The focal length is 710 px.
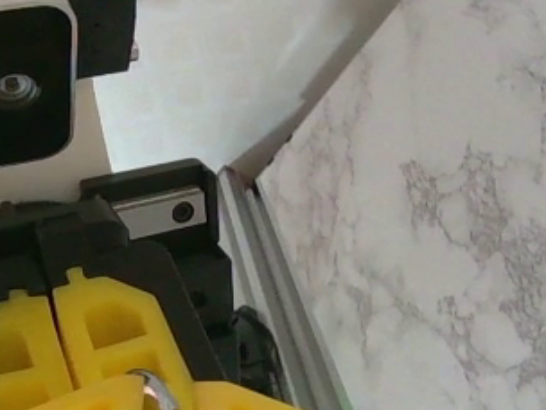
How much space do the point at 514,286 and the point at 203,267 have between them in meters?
0.237

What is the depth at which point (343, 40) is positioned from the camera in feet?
2.304

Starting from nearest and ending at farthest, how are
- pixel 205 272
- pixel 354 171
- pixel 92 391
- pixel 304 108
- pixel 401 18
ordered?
pixel 92 391 → pixel 205 272 → pixel 354 171 → pixel 401 18 → pixel 304 108

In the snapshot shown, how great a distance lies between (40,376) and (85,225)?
1.45 inches

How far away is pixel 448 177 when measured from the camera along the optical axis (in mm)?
457

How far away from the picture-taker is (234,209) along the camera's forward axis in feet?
2.234

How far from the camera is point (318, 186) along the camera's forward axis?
0.576m

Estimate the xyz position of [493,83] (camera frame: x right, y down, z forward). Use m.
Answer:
(0.137, -0.077, 0.464)

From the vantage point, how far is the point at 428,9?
1.863ft

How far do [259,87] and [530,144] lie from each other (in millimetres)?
341

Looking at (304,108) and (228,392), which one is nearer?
(228,392)

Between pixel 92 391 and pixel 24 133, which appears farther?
pixel 24 133

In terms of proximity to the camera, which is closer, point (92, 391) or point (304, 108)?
point (92, 391)

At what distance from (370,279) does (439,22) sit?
209 mm

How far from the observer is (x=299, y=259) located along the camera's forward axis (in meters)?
0.550

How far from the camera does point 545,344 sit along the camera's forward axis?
0.351 m

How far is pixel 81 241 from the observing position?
0.146 m

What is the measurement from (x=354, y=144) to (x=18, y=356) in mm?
453

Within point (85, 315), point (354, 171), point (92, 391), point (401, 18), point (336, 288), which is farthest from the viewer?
point (401, 18)

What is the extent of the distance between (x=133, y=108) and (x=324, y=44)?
19.8cm

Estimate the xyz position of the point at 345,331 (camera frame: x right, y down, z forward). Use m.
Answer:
(0.044, 0.079, 0.467)

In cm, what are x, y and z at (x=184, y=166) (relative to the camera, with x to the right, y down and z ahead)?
(-2.3, -1.0, 18.4)

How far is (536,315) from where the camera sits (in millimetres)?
362
